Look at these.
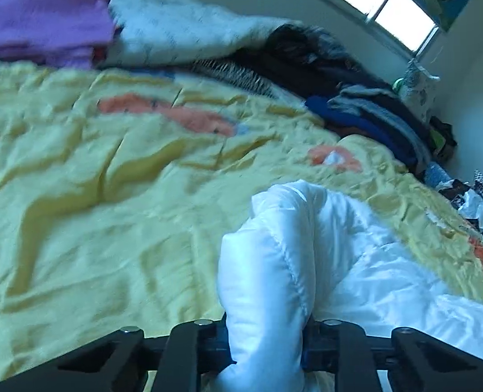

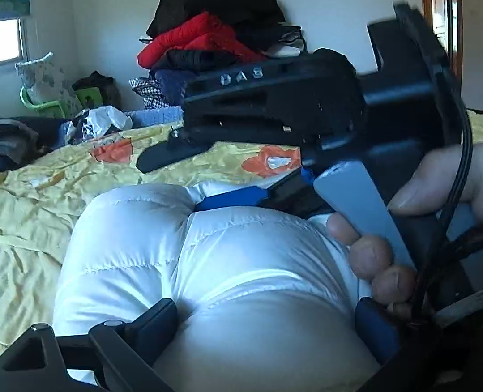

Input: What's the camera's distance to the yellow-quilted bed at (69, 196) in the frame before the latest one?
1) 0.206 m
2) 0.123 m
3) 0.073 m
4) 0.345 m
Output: 1)
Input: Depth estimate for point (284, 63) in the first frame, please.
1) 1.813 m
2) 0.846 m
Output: 2)
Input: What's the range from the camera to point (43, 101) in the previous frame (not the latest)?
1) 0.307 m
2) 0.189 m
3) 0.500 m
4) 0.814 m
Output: 1)
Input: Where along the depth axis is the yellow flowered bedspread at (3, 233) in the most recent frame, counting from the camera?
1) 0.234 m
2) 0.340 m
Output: 2)
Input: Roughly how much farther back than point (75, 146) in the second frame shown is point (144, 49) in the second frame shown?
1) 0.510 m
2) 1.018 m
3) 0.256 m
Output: 2)
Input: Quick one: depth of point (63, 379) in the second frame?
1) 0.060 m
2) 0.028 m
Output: 1)
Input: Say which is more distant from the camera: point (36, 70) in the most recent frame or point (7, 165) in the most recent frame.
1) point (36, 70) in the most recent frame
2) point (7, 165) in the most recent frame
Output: 1)
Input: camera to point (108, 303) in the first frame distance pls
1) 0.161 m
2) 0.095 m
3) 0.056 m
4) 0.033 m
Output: 1)
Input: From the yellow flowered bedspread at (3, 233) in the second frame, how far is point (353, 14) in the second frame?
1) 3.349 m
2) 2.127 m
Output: 2)
